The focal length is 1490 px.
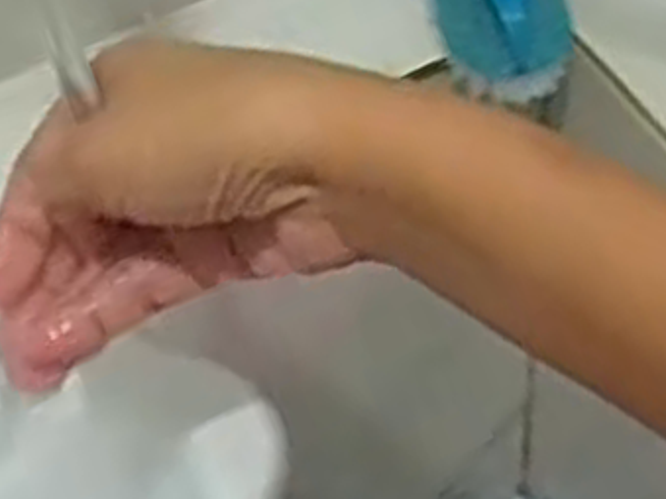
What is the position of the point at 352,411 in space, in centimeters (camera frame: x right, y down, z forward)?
(1.3, 9.6, 90.3)

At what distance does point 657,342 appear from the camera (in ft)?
1.065

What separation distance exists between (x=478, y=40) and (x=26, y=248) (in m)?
0.243

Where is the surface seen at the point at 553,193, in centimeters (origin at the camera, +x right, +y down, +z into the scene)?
(4.9, -1.2, 32.9)

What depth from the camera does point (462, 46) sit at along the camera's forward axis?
60.6 centimetres

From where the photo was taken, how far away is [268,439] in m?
0.507

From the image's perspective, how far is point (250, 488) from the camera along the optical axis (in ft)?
1.631

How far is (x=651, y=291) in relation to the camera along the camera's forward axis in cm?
32.2

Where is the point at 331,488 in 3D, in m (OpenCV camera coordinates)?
(0.000, 0.140, 0.898)

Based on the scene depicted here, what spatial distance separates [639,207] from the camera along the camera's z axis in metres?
0.323

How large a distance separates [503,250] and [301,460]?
1.884ft

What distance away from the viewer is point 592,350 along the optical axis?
337 mm

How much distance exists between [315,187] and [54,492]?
236mm

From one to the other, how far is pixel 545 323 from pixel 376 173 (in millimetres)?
52

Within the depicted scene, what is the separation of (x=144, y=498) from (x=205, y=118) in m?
0.226

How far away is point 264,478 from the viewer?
49.8 centimetres

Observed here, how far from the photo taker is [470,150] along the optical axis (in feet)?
1.108
